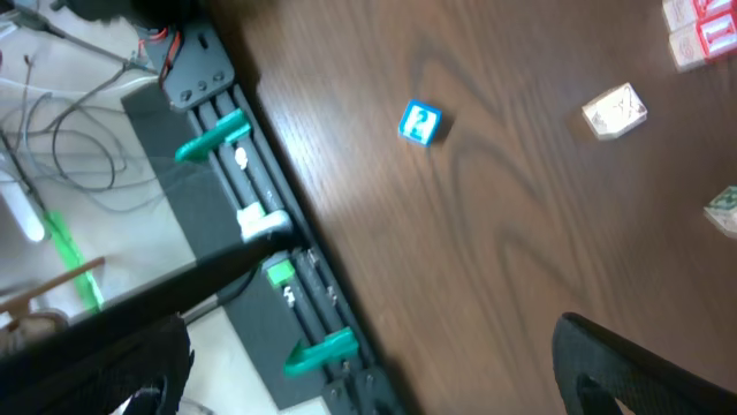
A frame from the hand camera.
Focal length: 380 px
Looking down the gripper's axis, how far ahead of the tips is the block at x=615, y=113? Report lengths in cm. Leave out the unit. 24
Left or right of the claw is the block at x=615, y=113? right
